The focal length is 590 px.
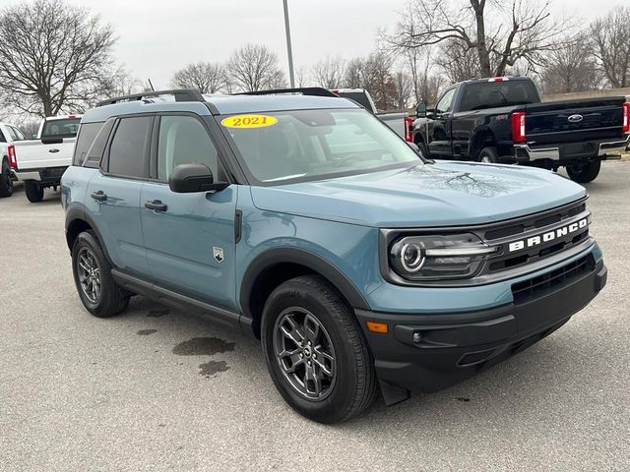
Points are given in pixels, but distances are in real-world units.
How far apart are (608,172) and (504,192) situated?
10.9 m

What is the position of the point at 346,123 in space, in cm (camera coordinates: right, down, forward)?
(23, -84, 434)

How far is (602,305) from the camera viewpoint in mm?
4613

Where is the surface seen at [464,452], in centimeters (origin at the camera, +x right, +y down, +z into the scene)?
(72, 105, 284)

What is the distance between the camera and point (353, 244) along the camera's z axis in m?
2.81

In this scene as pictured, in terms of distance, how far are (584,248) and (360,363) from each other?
147 cm

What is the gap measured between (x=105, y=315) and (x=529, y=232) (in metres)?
3.85

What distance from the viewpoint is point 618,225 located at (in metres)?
7.36

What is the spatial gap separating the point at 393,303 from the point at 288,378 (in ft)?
3.21

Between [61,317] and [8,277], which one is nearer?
[61,317]

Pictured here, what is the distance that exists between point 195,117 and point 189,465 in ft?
7.27

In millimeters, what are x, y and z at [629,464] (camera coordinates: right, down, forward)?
(1420, 1034, 2643)

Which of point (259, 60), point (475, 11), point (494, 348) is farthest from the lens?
point (259, 60)

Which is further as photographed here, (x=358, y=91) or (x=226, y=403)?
(x=358, y=91)

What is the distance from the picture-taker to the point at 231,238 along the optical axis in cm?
349

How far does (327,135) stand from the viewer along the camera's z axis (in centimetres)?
412

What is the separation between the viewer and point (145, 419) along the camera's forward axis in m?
3.38

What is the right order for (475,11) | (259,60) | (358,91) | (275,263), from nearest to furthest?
(275,263) → (358,91) → (475,11) → (259,60)

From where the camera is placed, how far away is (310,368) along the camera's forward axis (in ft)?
10.5

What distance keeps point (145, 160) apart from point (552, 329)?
3.07 meters

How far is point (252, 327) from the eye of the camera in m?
3.53

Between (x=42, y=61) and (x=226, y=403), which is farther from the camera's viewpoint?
(x=42, y=61)

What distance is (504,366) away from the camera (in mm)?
3723
